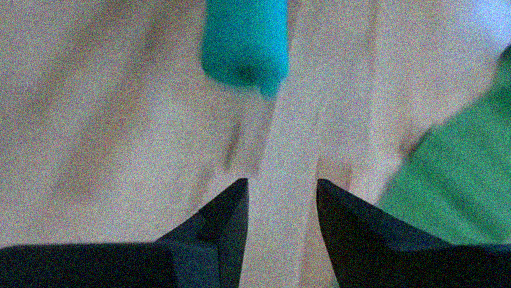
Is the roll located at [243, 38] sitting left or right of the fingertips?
Left.

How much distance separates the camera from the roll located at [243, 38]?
12.9 cm.

